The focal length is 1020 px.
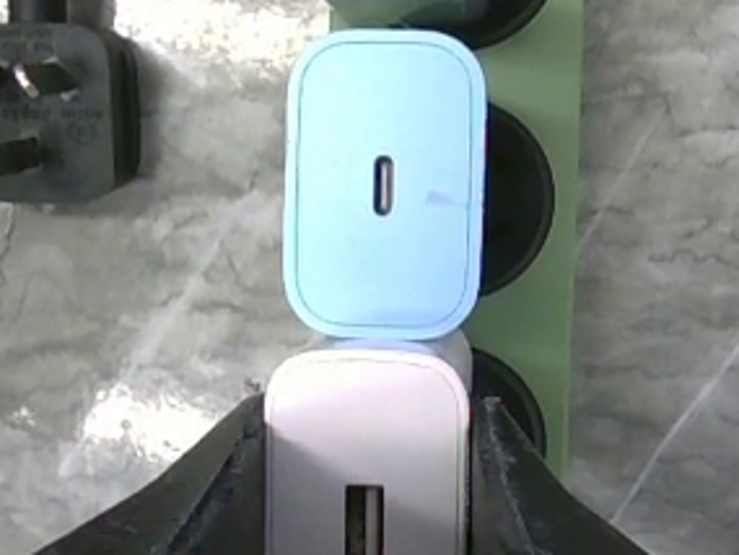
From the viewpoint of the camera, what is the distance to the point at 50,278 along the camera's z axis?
0.224 meters

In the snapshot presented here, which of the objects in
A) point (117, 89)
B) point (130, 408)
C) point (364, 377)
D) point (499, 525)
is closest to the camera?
point (499, 525)

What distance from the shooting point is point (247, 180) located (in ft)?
0.714

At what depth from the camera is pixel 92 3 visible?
0.716 ft

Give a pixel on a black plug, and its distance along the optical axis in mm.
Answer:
(42, 118), 201 mm

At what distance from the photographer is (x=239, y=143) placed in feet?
0.712

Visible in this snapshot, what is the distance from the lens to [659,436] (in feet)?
0.698

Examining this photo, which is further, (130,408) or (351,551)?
(130,408)

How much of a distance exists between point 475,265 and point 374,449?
0.030 metres

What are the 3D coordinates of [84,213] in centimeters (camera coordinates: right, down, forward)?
(-6.1, -1.4, 22.2)

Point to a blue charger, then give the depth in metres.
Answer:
(387,185), 0.142 metres

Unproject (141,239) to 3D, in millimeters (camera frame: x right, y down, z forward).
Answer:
(-49, -8, 221)

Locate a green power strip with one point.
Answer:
(558,216)

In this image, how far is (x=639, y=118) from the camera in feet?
0.681

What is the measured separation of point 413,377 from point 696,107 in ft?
0.365

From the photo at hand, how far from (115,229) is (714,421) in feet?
0.439

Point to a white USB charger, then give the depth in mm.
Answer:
(366, 527), 132 mm

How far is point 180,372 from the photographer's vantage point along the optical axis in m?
0.223

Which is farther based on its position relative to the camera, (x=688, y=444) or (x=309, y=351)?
(x=688, y=444)

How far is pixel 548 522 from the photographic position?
9.6cm
